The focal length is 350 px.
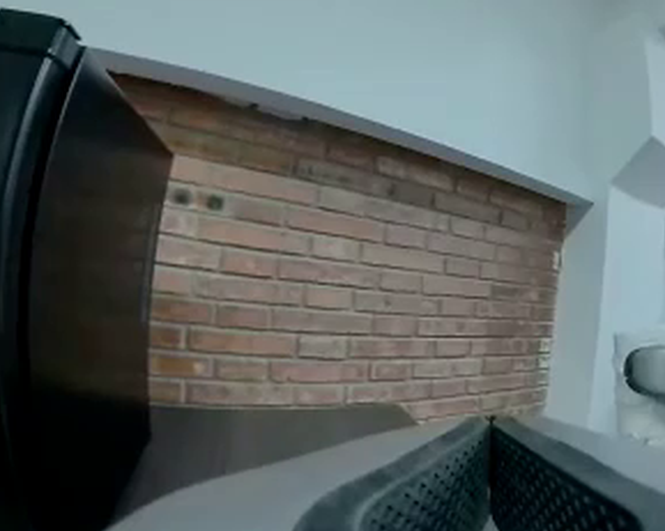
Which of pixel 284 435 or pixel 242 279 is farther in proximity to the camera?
pixel 242 279

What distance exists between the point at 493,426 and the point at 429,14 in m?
0.969

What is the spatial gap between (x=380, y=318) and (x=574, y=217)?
74.3 centimetres

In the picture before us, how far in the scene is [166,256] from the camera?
780 mm

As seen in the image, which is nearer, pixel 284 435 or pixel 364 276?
pixel 284 435

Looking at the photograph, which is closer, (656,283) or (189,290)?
(189,290)

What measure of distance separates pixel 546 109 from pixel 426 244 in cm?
56.9

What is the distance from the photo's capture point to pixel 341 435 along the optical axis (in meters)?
0.712

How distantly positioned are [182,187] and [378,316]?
53.2cm

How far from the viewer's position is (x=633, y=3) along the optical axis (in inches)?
31.66

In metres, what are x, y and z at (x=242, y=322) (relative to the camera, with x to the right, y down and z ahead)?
(-0.199, 0.125, 0.815)

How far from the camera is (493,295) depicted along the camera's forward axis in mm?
952

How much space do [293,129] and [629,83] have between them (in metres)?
1.058

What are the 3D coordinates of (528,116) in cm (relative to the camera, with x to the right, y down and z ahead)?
(52.6, -43.9, 82.7)

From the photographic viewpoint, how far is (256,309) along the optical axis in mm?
820

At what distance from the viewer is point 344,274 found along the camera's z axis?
2.819ft

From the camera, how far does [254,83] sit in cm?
68.0

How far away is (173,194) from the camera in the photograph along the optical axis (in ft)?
2.553

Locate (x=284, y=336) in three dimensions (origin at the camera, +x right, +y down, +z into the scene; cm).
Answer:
(-11.2, 16.0, 83.4)

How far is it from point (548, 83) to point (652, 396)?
42.67 inches

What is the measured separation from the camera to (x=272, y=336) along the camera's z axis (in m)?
0.828
